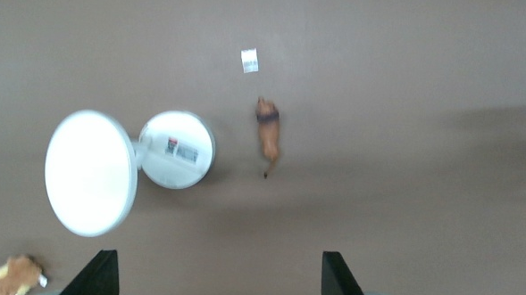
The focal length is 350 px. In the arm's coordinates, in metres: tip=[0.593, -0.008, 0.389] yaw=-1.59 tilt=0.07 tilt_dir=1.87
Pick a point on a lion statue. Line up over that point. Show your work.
Lion statue: at (268, 135)
Where the gripper would land: (252, 140)
Error right in the picture ≈ 0.025 m
Error up in the picture ≈ 0.012 m
Picture right, in the arm's axes = (cos(yaw), sin(yaw)) = (cos(-1.59), sin(-1.59)) = (-0.019, -1.000)
Picture up, in the arm's axes = (-sin(yaw), cos(yaw)) = (1.000, -0.019)
Move = error right × picture right + error up × picture up = 0.025 × (-0.019, -1.000) + 0.012 × (1.000, -0.019) = (0.012, -0.025) m
Goal = tip + move = (0.593, -0.008) + (0.012, -0.025) = (0.605, -0.033) m
Length of the move = √(0.012² + (-0.025)²) = 0.028 m
Lined up to begin with (within 0.02 m)? 0.028 ≥ 0.02, so no
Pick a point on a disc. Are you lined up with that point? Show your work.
Disc: at (90, 171)
Where the gripper would land: (252, 140)
Error right in the picture ≈ -0.143 m
Error up in the picture ≈ 0.006 m, ignoring height (the point only appears below the landing spot because of the viewpoint)
Picture right, in the arm's axes = (cos(yaw), sin(yaw)) = (cos(-1.59), sin(-1.59)) = (-0.019, -1.000)
Picture up, in the arm's axes = (-sin(yaw), cos(yaw)) = (1.000, -0.019)
Move = error right × picture right + error up × picture up = -0.143 × (-0.019, -1.000) + 0.006 × (1.000, -0.019) = (0.009, 0.143) m
Goal = tip + move = (0.593, -0.008) + (0.009, 0.143) = (0.602, 0.135) m
Length of the move = √(0.009² + 0.143²) = 0.143 m
Lined up (within 0.02 m)? 0.143 ≥ 0.02, so no
